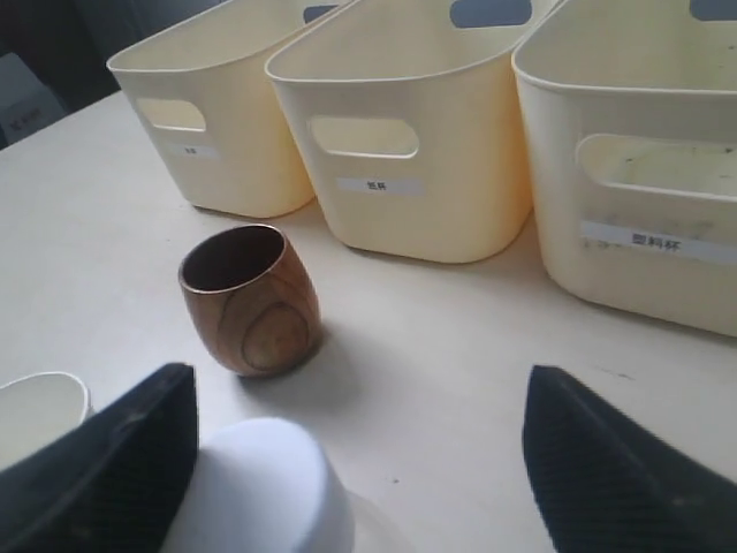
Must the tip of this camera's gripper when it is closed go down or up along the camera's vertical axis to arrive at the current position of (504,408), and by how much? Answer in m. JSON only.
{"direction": "down", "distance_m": 0.050}

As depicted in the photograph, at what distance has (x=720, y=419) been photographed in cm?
26.7

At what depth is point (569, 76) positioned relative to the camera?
1.186 ft

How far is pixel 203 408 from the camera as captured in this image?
0.347 metres

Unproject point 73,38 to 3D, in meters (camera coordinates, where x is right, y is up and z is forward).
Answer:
(-0.911, 0.665, 1.779)

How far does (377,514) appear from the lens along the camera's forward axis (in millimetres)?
267

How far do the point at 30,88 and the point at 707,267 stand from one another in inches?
69.73

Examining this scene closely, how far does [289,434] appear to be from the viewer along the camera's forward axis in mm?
121

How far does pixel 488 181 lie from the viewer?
0.351 m

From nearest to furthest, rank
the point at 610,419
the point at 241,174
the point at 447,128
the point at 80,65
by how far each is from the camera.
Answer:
the point at 610,419, the point at 447,128, the point at 241,174, the point at 80,65

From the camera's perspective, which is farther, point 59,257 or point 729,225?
point 59,257

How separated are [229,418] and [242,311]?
7.2 centimetres

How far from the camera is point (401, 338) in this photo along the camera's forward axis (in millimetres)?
357

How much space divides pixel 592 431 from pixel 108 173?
2.305 ft

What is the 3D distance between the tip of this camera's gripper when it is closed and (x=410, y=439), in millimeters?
189

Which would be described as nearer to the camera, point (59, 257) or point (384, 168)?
point (384, 168)

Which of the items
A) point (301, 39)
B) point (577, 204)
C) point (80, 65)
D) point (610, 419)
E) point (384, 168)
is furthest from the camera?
point (80, 65)

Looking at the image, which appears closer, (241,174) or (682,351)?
(682,351)

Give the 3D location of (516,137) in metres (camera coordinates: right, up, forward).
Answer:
(0.090, 0.069, 0.341)

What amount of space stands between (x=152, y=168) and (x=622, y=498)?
0.667m

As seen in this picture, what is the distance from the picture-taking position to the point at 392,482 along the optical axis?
0.279 m

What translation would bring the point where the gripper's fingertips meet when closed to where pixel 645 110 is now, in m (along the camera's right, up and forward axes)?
(0.118, 0.092, 0.120)

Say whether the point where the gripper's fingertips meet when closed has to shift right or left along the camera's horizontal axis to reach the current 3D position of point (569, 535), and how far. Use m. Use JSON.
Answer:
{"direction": "right", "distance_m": 0.036}

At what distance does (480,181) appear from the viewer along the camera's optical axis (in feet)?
1.146

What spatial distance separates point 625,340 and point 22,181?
728mm

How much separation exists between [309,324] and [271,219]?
195mm

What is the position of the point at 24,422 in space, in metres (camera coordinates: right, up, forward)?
(-0.166, -0.082, 0.278)
